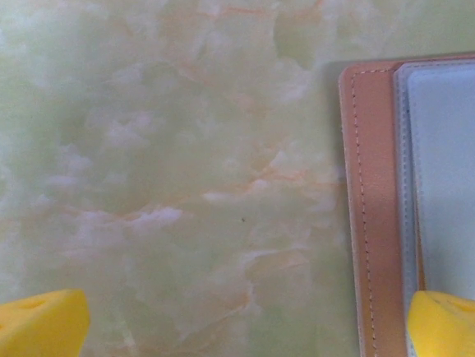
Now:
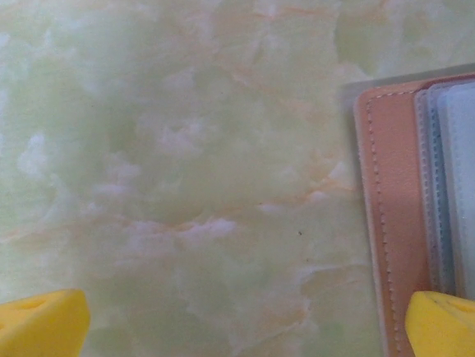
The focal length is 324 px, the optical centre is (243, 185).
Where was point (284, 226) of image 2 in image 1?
[228, 213]
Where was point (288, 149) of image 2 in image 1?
[231, 140]
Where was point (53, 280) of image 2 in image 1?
[3, 272]
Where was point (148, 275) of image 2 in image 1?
[97, 264]
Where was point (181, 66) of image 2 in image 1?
[129, 62]
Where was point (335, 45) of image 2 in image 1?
[274, 42]
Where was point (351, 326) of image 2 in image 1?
[293, 308]
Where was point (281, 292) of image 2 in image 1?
[226, 277]
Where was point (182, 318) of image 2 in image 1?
[130, 305]
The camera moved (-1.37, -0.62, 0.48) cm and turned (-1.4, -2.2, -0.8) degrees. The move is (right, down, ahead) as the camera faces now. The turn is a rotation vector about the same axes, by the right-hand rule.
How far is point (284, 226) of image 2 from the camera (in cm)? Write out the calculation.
Same point in image 1: (228, 213)
Lens distortion: small
With the camera's turn undone = (228, 213) rotated by (1.4, 2.2, 0.8) degrees = (240, 205)
Parallax in x = 240 - 284 = -44 px
Pixels from centre = 240 - 243 = -3 px
Depth = (focal length * move right - pixels from centre * move ahead) / parallax = (324 * (-1.37) - (-3) * 0.48) / (-44) = (-443.88 - (-1.44)) / (-44) = -442.44 / (-44) = 10.1 cm
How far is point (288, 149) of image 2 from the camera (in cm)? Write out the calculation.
Same point in image 1: (231, 140)
Lens distortion: small
With the camera's turn undone = (231, 140) rotated by (1.4, 2.2, 0.8) degrees = (244, 132)
Parallax in x = 244 - 288 = -44 px
Pixels from centre = 244 - 243 = 1 px
Depth = (focal length * move right - pixels from centre * move ahead) / parallax = (324 * (-1.37) - 1 * 0.48) / (-44) = (-443.88 - 0.48) / (-44) = -444.36 / (-44) = 10.1 cm
